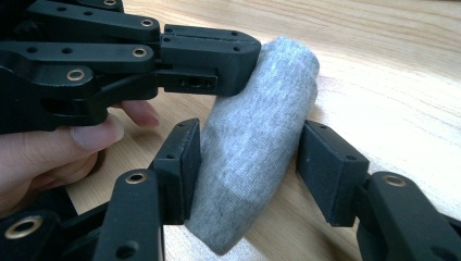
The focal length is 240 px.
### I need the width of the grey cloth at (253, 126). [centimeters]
Around 3.4 cm

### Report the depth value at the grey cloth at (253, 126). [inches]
Around 3.2 in

